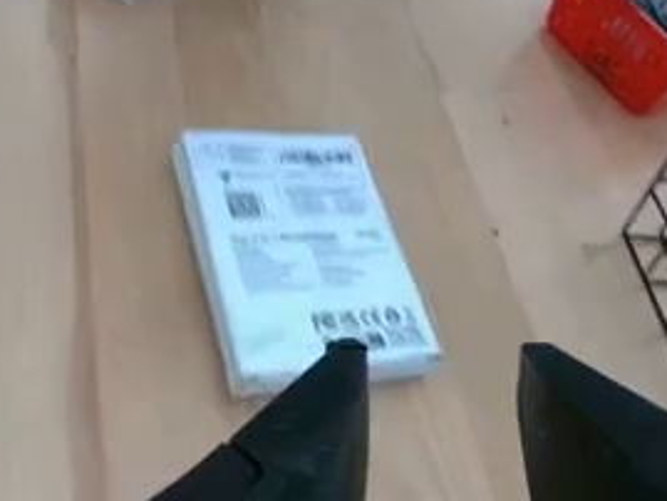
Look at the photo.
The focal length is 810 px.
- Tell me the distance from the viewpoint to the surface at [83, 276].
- 30.5 centimeters.
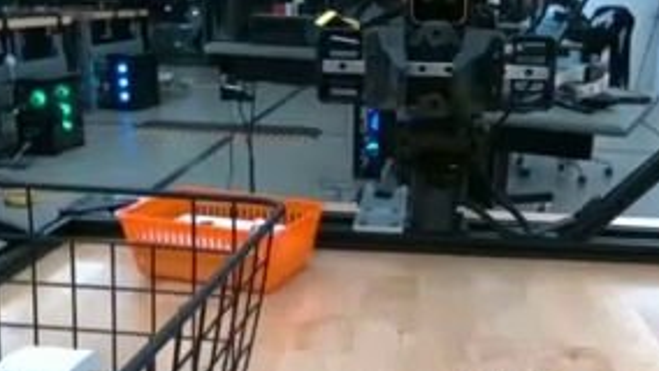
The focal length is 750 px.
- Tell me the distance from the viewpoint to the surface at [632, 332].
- 54.6 centimeters.
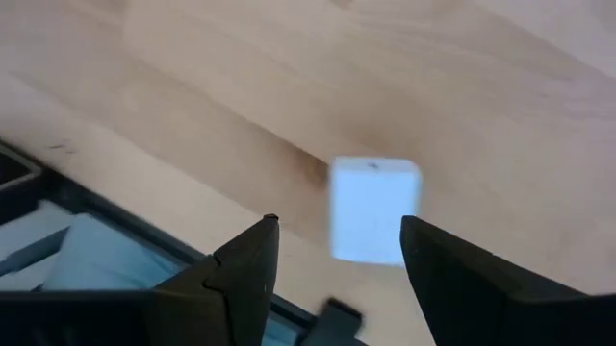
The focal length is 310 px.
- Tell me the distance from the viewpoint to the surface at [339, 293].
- 18.5 centimeters.
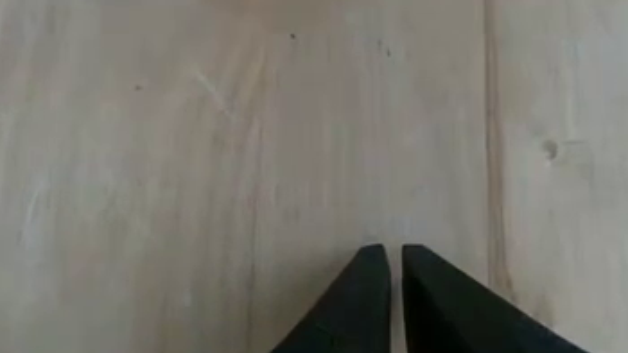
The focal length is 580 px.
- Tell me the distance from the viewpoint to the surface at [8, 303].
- 9.4 centimeters.
